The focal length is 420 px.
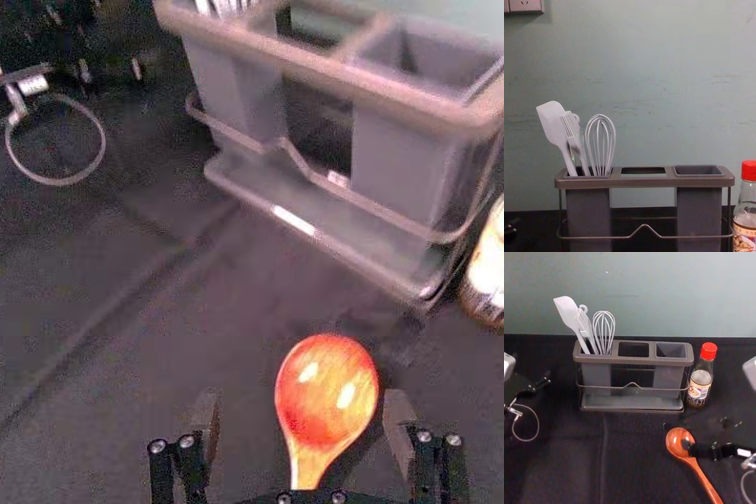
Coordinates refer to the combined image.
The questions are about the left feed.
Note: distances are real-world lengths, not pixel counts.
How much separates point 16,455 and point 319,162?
349 mm

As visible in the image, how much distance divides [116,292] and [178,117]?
234 mm

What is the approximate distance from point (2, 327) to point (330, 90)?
1.036ft

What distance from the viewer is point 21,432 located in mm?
294

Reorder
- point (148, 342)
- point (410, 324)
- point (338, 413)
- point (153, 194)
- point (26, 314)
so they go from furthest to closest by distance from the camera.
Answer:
point (153, 194) → point (26, 314) → point (148, 342) → point (410, 324) → point (338, 413)

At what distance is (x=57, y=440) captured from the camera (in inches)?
11.29

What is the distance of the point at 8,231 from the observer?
16.24 inches

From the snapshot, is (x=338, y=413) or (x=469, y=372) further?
(x=469, y=372)

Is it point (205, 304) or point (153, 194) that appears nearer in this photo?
point (205, 304)

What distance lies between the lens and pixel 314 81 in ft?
0.71

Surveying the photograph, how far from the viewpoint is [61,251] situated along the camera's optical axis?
1.268 feet

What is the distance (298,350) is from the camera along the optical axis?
10.53 inches

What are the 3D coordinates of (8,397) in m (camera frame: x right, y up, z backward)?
(-0.179, -0.107, -0.311)

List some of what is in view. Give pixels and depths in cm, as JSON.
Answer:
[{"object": "spoon", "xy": [325, 390], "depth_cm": 25.0}]

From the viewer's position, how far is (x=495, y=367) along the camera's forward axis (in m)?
0.27

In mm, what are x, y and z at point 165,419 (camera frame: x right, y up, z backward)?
(-59, -114, -284)

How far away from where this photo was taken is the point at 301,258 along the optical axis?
34.2 cm

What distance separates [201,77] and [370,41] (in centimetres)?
14.3
